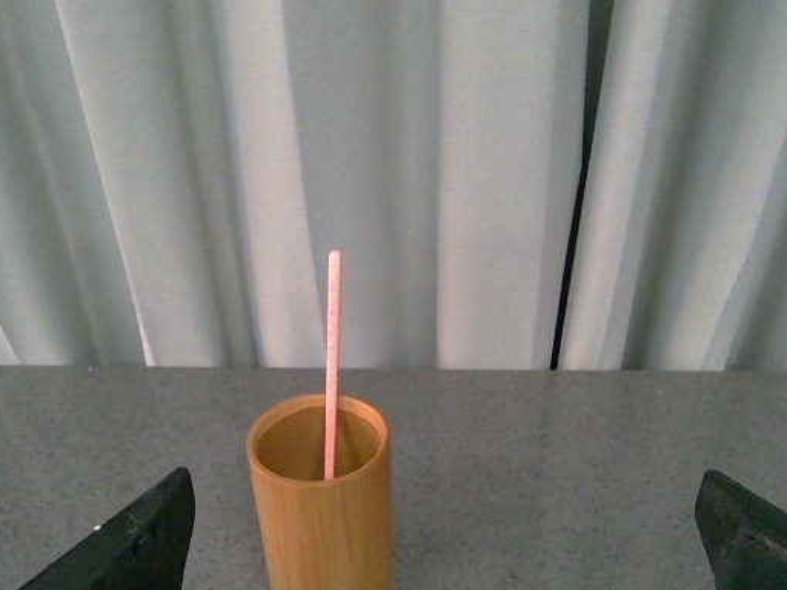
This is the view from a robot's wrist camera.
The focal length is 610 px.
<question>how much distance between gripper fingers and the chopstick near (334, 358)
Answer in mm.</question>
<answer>273</answer>
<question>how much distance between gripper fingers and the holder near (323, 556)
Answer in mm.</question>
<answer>260</answer>
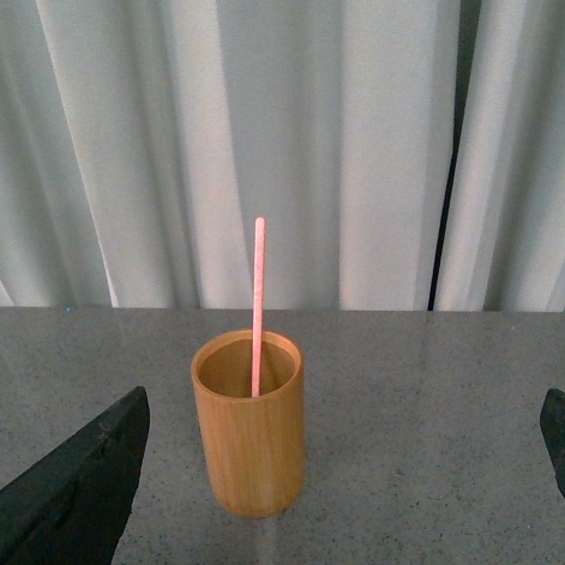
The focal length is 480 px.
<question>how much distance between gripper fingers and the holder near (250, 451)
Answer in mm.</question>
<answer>256</answer>
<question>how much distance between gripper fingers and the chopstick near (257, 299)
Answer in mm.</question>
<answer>272</answer>
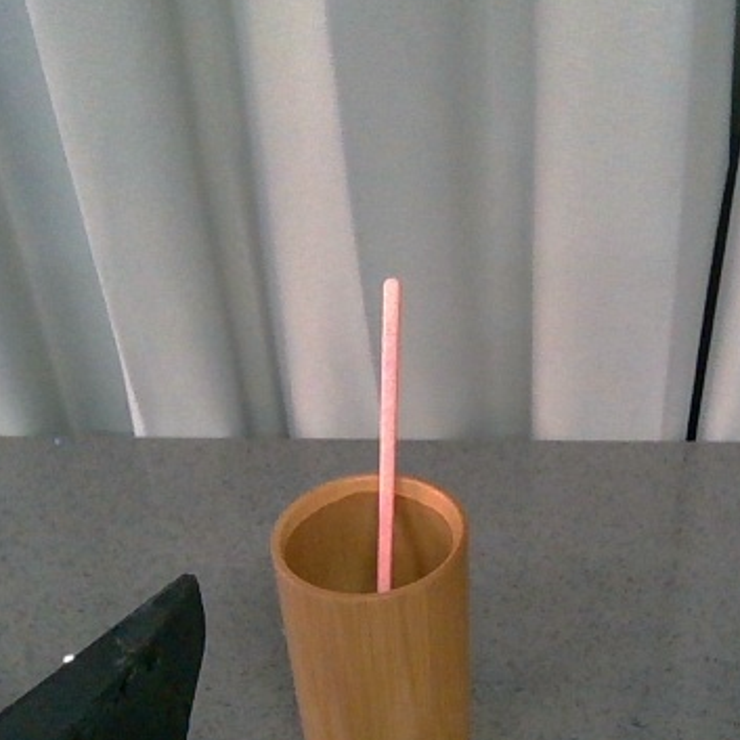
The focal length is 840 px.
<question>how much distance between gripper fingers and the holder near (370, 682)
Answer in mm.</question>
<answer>253</answer>
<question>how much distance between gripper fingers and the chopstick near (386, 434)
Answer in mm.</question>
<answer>273</answer>
